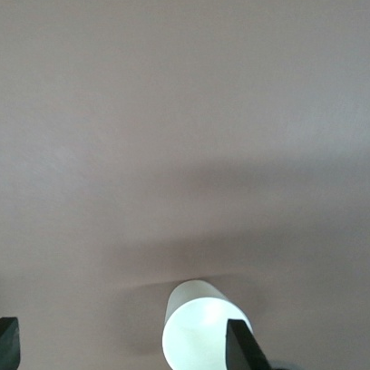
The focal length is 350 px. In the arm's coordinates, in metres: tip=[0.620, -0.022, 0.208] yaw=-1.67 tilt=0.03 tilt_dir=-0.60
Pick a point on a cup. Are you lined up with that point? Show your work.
Cup: at (198, 342)
Spot straight below the gripper: (132, 250)
Offset right in the image ≈ 0.058 m
Offset up in the image ≈ -0.070 m
Image right, in the arm's axes = (cos(yaw), sin(yaw)) = (cos(-1.67), sin(-1.67)) = (-0.099, -0.995)
Image up, in the arm's axes = (-sin(yaw), cos(yaw)) = (0.995, -0.099)
Move = offset right × image right + offset up × image up = 0.058 × (-0.099, -0.995) + (-0.070) × (0.995, -0.099) = (-0.075, -0.051) m
New position = tip + move = (0.620, -0.022) + (-0.075, -0.051) = (0.545, -0.073) m
Distance to move = √((-0.075)² + (-0.051)²) = 0.091 m
Lined up (within 0.02 m)? 0.091 ≥ 0.02, so no
